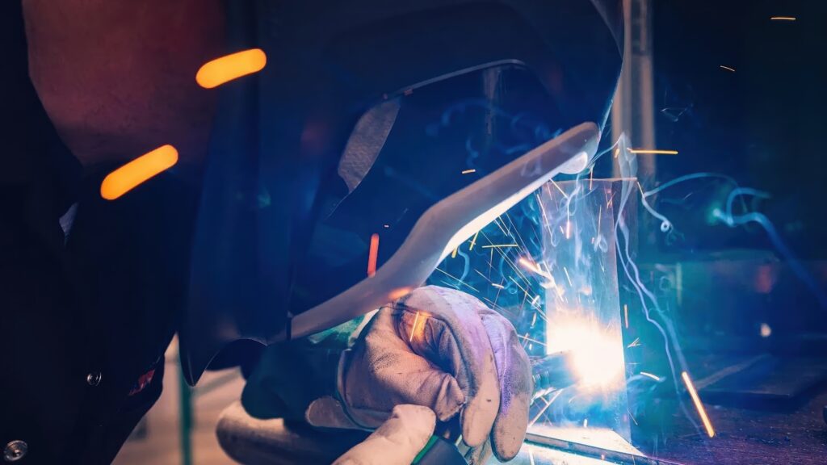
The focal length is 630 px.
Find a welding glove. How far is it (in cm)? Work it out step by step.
Position in the image: (436, 370)
Endpoints: (340, 364), (531, 380)
Apparent size = √((531 − 340)² + (380 − 364)²) = 192 px
True size ≈ 12.5 cm
Depth = focal length × true size ÷ apparent size = 630 × 12.5 ÷ 192 = 41.0 cm
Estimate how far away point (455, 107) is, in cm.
34.4
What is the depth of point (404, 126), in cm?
34.6
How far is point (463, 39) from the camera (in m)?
0.302
